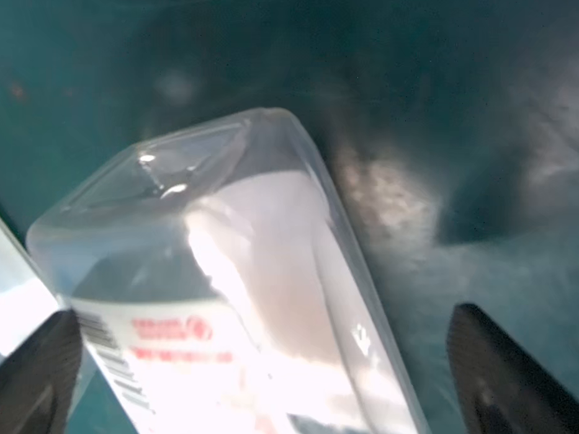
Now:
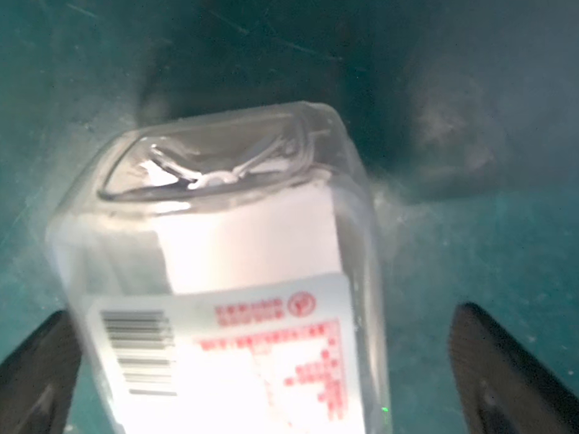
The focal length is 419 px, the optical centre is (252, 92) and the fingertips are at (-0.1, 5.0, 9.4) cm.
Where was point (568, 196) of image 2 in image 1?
out of view
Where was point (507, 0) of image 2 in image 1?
out of view
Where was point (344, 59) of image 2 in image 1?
[353, 95]
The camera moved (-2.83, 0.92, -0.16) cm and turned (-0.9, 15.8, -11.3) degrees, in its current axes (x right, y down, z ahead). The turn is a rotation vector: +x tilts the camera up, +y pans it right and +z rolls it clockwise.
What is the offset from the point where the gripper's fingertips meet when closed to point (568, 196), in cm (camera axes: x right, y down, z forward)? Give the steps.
Same point in image 1: out of view, so can't triangulate
Depth by eye ≈ 11.6 cm
Right of the camera ≈ 8.7 cm
Down from the camera ≈ 2.7 cm
Offset = (right, down, depth) - fingertips = (8.7, 2.7, 11.6) - (-0.1, 5.0, 9.4) = (8.8, -2.3, 2.2) cm
Between the fingers? no
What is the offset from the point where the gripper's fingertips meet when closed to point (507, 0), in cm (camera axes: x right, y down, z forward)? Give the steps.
Same point in image 1: out of view, so can't triangulate
Depth by eye ≈ 10.1 cm
Right of the camera = (x - centre x) · depth / focal length = (507 - 252) · 10.1 / 419 = 6.1 cm
Down from the camera = (y - centre y) · depth / focal length = (0 - 92) · 10.1 / 419 = -2.2 cm
Offset = (right, down, depth) - fingertips = (6.1, -2.2, 10.1) - (-0.1, 5.0, 9.4) = (6.2, -7.2, 0.7) cm
Between the fingers? no
